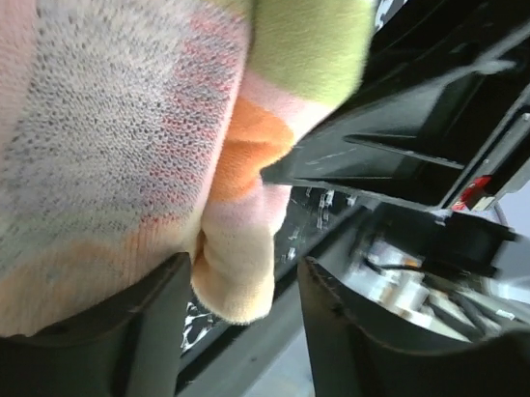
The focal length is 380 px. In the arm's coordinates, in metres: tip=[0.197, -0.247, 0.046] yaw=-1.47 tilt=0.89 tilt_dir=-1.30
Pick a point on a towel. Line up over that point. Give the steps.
Towel: at (117, 110)
Where the gripper would land: (243, 261)
Gap right in the image ≈ -0.027 m
Gap up in the image ≈ 0.069 m
Image right, in the arm's axes = (cos(yaw), sin(yaw)) = (cos(-1.47), sin(-1.47)) = (0.101, -0.995)
Image up, in the arm's axes = (-sin(yaw), cos(yaw)) = (0.995, 0.101)
Move = gap right × image right + gap up × image up = -0.027 × (0.101, -0.995) + 0.069 × (0.995, 0.101) = (0.066, 0.034) m
Goal = tip + move = (0.197, -0.247) + (0.066, 0.034) = (0.263, -0.213) m
Distance to move = √(0.066² + 0.034²) = 0.074 m
Lined up to begin with (within 0.02 m)? 0.074 ≥ 0.02, so no
